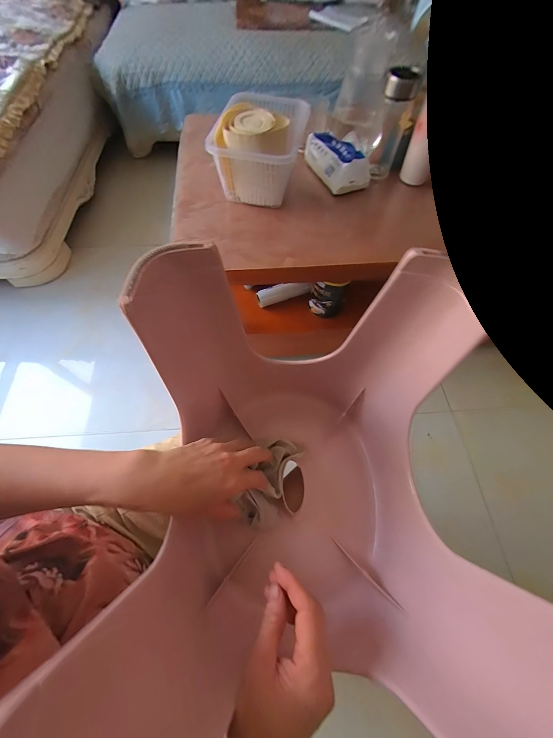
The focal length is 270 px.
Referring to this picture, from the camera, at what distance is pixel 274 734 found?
0.187m

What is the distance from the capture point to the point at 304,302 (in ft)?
2.614

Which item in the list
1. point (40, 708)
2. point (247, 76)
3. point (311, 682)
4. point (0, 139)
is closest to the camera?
point (40, 708)

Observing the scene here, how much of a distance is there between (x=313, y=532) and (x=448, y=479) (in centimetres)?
74.3

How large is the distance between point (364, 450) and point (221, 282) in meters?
0.310

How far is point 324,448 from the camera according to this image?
1.380 ft

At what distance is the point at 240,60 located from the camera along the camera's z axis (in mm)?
1137

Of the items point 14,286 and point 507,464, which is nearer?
point 507,464

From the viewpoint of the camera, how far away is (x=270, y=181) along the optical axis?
0.539m

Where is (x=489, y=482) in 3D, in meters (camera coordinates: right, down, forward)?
(0.648, 0.346, 0.833)

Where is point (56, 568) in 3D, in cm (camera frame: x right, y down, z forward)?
(-22.3, 20.2, 27.7)

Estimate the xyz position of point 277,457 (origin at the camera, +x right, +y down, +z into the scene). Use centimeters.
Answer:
(0.1, 12.2, 37.9)

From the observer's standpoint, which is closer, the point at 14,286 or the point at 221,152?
the point at 221,152

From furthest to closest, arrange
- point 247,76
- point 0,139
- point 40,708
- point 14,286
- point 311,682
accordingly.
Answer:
point 247,76 → point 14,286 → point 0,139 → point 311,682 → point 40,708

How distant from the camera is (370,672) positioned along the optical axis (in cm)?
23.2

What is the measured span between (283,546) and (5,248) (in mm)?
1091

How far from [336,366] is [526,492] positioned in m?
0.806

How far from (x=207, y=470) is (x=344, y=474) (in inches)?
8.82

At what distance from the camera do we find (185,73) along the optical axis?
1.132m

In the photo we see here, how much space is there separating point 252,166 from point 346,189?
0.766 feet

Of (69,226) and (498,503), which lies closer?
(498,503)

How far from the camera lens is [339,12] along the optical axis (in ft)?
4.450

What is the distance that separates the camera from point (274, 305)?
2.634ft
